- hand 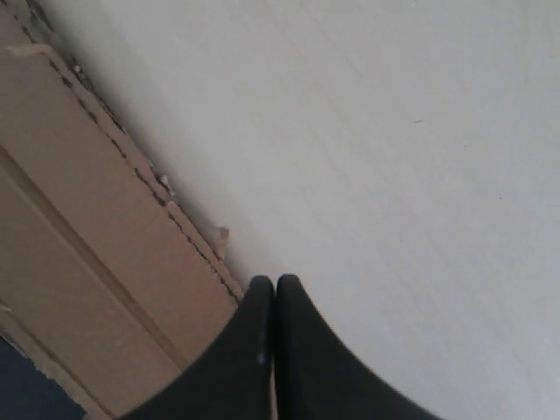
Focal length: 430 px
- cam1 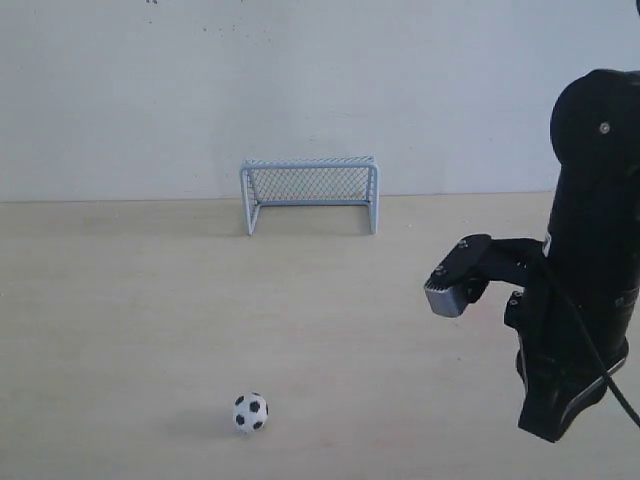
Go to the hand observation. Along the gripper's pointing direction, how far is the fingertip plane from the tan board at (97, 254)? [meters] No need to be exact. 0.12m
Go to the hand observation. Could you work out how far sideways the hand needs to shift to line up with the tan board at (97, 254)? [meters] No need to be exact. Left by 0.10m
